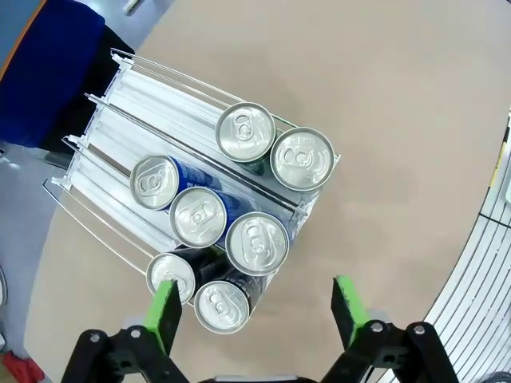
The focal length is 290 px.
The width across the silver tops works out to 50 mm.
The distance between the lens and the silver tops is 226 mm.
